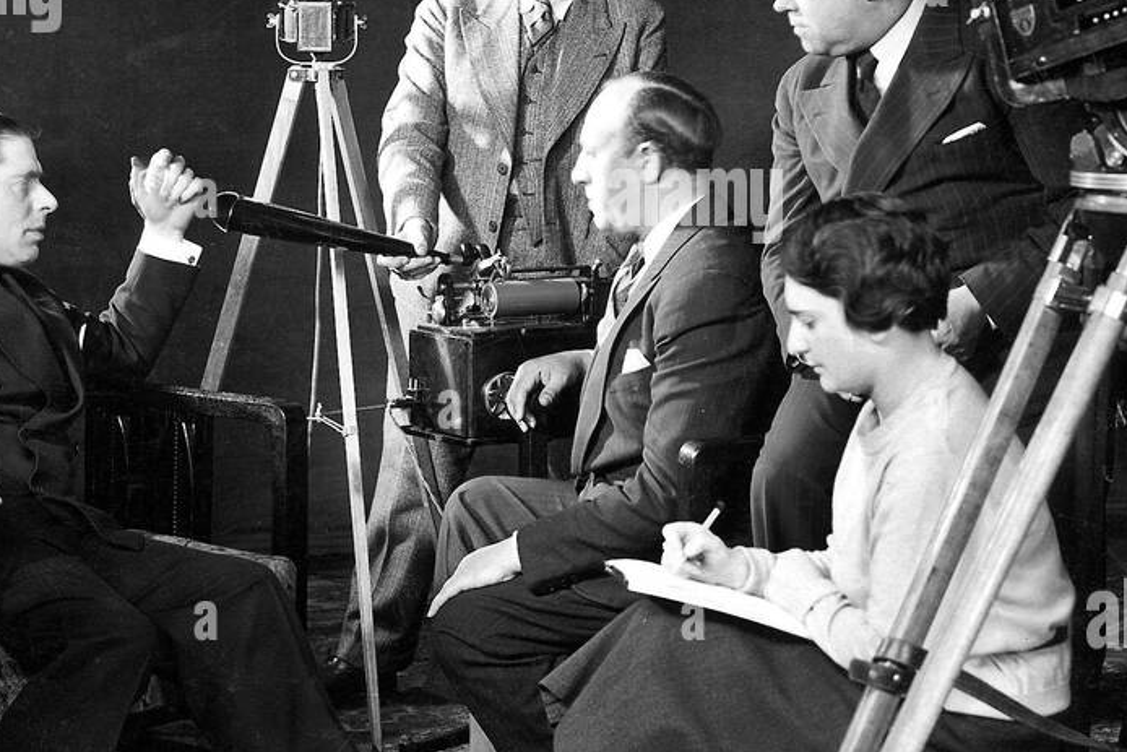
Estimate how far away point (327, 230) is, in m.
3.734
